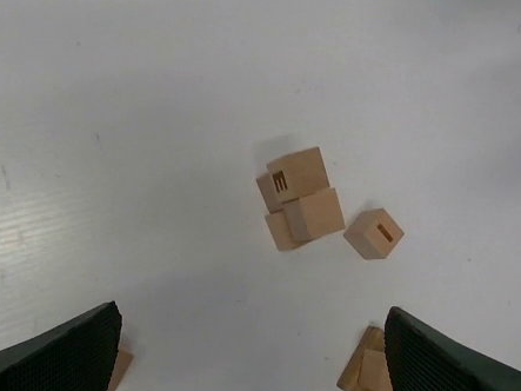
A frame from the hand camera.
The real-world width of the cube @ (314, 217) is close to 37 mm.
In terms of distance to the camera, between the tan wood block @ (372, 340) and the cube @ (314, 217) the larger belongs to the tan wood block.
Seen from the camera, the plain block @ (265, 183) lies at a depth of 353 mm.
